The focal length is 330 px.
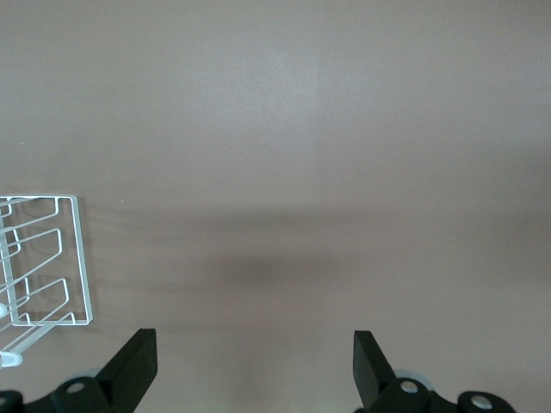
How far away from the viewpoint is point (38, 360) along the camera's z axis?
603 mm

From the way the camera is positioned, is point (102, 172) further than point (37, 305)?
No

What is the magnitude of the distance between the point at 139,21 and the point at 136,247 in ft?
1.138

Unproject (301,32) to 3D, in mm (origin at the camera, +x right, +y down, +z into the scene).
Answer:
(34, -261, 485)

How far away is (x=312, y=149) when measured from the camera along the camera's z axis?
520 millimetres

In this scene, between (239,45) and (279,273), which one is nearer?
(239,45)

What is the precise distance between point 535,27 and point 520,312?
0.457 meters

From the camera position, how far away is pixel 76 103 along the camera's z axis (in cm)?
50.8

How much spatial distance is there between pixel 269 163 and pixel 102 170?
26.6 cm

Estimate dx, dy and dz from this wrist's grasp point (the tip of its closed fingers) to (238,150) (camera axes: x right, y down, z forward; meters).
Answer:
(-0.052, -0.156, 0.357)

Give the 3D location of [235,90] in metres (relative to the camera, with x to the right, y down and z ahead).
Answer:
(-0.064, -0.181, 0.503)

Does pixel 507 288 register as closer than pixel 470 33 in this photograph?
No

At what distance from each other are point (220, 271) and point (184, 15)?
398 millimetres

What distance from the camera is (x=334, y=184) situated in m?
0.531

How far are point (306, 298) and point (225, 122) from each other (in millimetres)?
320

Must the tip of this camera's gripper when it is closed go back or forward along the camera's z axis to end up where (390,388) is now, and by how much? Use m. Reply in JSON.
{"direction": "back", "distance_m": 0.060}

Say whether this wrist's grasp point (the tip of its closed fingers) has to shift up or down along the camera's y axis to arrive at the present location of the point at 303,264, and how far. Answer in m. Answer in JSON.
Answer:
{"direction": "down", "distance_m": 0.029}

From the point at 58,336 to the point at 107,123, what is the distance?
1.286 ft

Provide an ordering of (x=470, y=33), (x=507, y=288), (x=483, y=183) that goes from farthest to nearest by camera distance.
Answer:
(x=507, y=288)
(x=483, y=183)
(x=470, y=33)

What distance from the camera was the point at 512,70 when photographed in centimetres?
49.4

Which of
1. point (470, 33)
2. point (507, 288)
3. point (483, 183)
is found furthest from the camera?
point (507, 288)

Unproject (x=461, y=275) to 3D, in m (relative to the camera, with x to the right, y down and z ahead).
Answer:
(0.310, 0.111, 0.562)

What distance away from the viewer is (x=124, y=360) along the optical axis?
12.1 cm

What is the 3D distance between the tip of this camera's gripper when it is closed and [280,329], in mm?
446

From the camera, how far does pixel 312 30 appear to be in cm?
48.5

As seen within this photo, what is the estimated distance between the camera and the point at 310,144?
0.518 meters

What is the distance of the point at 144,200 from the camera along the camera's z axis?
539mm
